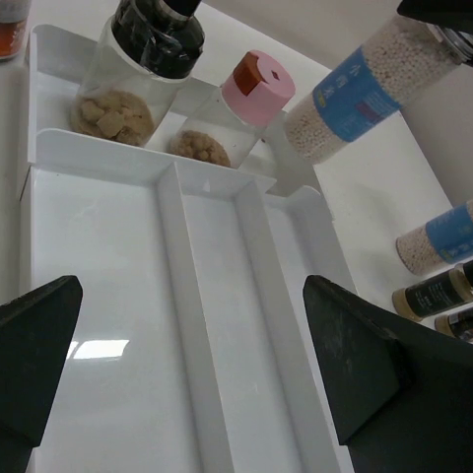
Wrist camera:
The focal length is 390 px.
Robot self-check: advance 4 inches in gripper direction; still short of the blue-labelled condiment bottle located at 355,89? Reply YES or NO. YES
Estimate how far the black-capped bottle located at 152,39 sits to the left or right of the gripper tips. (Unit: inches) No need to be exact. left by 1 inch
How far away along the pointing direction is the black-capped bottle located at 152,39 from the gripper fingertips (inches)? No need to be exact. about 6 inches
